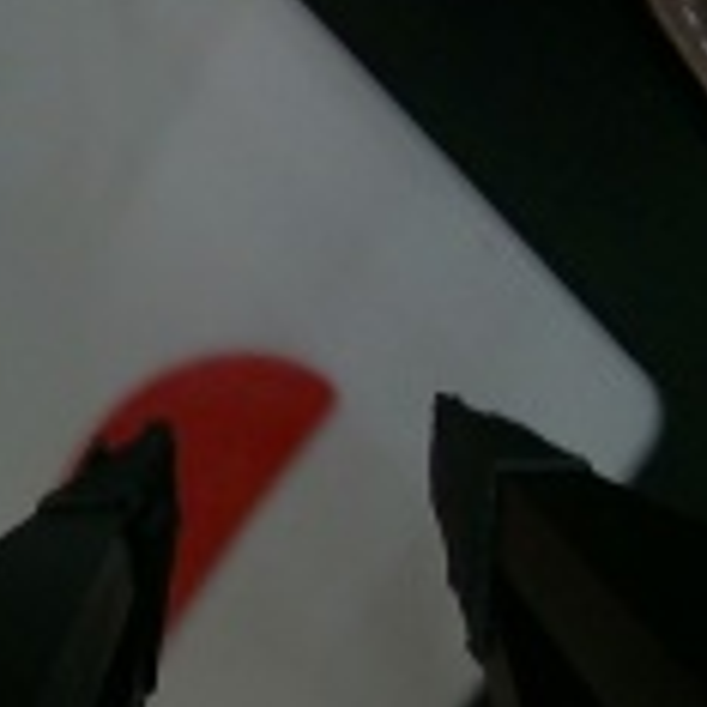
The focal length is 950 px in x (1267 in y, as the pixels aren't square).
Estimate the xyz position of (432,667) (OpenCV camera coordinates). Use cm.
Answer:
(1.7, 5.3, 21.6)

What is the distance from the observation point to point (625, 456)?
0.209m

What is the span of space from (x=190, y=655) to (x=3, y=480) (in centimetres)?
5.6

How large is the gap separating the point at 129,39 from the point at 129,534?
127 mm

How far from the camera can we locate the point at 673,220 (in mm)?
205

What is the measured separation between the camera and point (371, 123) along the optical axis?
208 millimetres

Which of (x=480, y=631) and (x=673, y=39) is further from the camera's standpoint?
(x=673, y=39)

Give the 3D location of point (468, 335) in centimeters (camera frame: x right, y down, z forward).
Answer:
(2.5, -0.3, 21.0)

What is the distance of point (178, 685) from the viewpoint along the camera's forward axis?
22.3cm

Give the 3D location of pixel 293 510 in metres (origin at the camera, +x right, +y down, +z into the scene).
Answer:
(-0.014, 0.027, 0.217)

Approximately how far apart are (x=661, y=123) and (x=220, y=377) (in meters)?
0.104

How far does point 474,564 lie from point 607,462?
8.9 cm

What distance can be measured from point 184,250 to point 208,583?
0.058m

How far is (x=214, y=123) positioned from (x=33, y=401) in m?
0.066

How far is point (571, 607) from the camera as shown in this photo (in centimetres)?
9.8

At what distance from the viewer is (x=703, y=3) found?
0.203 m

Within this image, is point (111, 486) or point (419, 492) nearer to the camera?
point (111, 486)

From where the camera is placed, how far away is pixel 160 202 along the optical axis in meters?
0.214

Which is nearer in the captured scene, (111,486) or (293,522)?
(111,486)

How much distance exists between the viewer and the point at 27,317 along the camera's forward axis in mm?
220

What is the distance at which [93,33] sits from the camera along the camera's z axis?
212 millimetres
